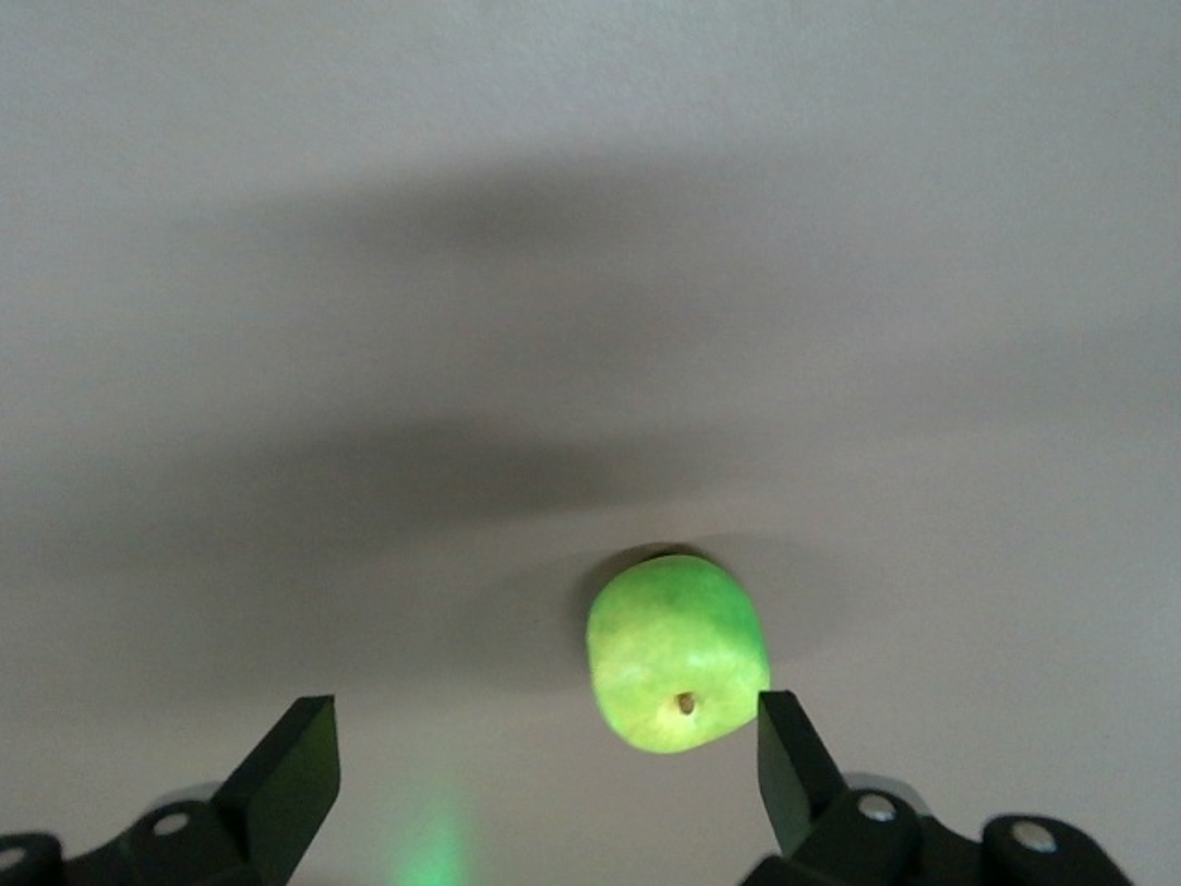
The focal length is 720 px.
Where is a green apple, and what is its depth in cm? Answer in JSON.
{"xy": [674, 635], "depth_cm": 28.2}
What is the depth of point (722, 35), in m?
0.23
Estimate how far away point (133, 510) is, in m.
0.32
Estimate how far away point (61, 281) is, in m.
0.27
